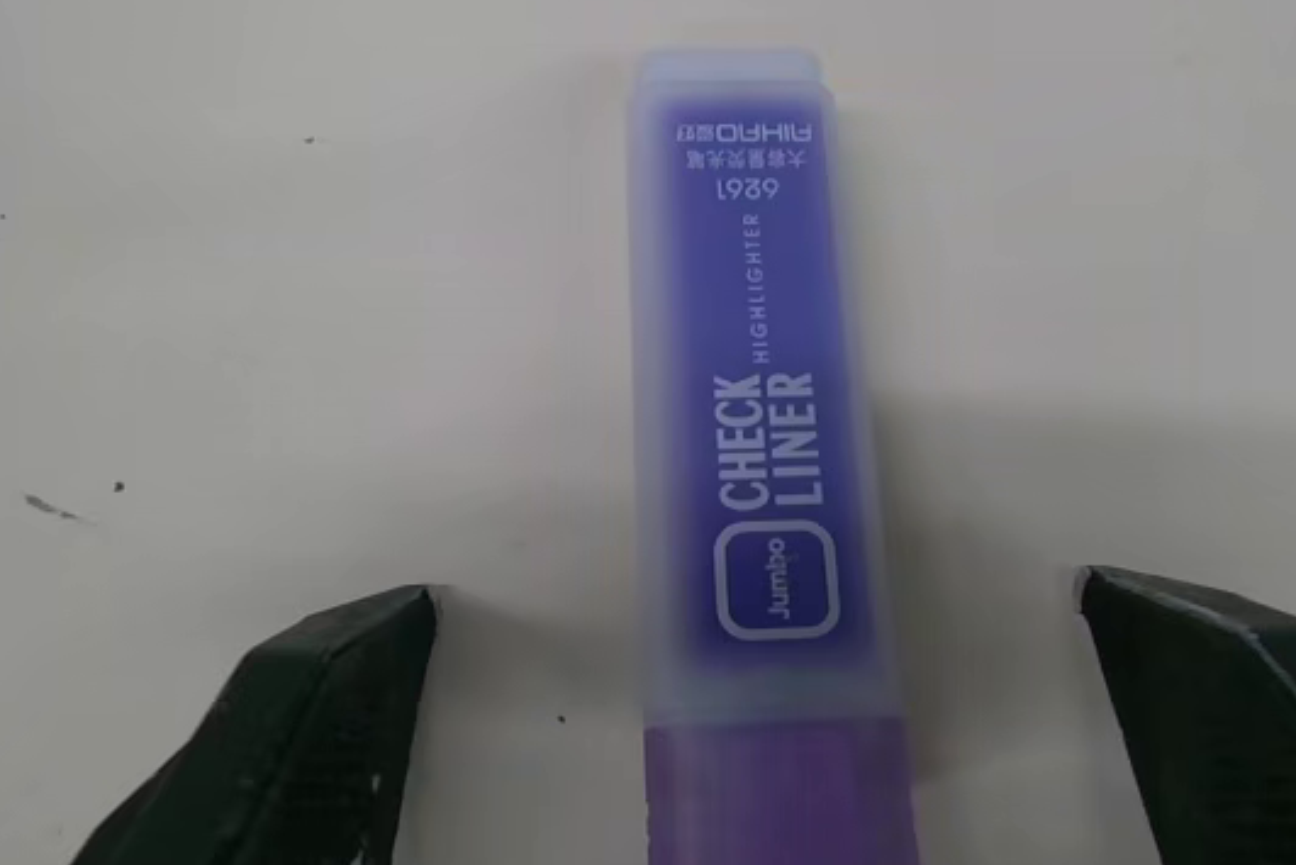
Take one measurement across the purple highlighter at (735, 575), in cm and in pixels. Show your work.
Physical span ≈ 2.2 cm
Endpoints: (646, 581), (877, 566)
Span in pixels = sqrt((877 - 646)^2 + (581 - 566)^2) = 231 px
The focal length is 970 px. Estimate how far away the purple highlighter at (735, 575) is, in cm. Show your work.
Distance = focal length * physical span / span in pixels = 970 * 2.2 / 231 = 9.2 cm
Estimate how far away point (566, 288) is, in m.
0.113
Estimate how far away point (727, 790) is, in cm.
8.3
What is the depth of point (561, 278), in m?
0.113
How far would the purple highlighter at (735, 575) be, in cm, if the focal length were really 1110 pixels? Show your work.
Distance = focal length * physical span / span in pixels = 1110 * 2.2 / 231 = 10.6 cm
